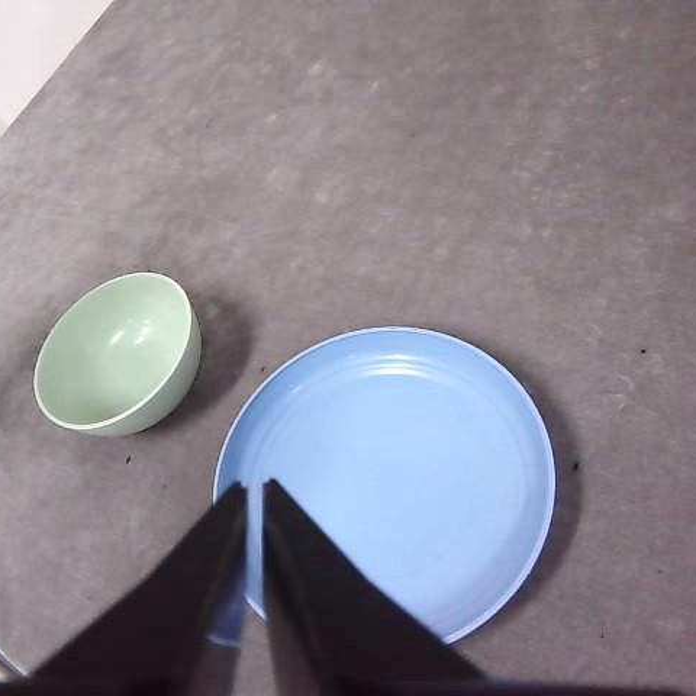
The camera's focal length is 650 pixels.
1. Quick one: the green bowl at (116, 366) wider than 7 cm?
[A] No [B] Yes
[B]
2. Left or right: which way does the blue plate at (406, 441) travel to reach the green bowl at (116, 366) in this shot?
[A] left [B] right
[A]
